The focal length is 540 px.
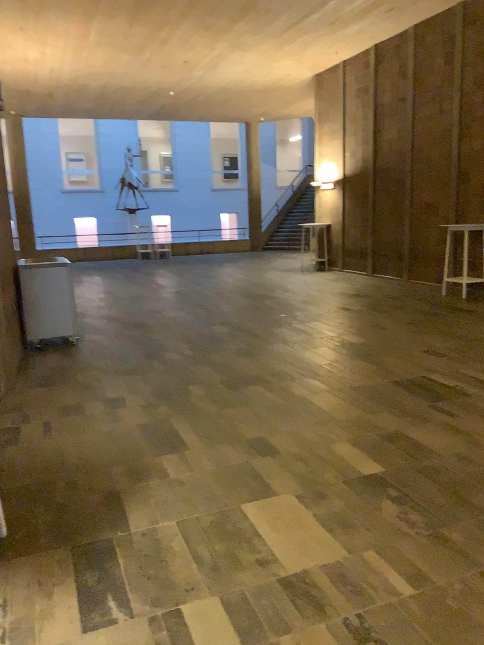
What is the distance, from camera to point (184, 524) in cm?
267

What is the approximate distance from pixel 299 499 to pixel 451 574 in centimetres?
84

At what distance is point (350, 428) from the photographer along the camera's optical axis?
148 inches

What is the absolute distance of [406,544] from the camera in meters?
2.45

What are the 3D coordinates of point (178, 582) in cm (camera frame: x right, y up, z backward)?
(-26, -112, -225)

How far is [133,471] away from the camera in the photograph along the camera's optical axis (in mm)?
3229

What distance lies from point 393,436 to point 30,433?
2547 mm

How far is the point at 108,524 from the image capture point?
2.69 m

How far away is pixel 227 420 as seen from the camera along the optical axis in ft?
13.0

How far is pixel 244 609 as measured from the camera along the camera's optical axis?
2.06m

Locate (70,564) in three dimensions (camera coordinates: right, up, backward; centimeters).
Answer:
(-76, -112, -240)

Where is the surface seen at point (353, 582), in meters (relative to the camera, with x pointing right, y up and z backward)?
(0.46, -1.10, -2.21)

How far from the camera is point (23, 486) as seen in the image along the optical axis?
309 centimetres

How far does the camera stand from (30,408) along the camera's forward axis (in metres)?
4.30

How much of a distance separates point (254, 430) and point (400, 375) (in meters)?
1.80

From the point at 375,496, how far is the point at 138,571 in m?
1.29
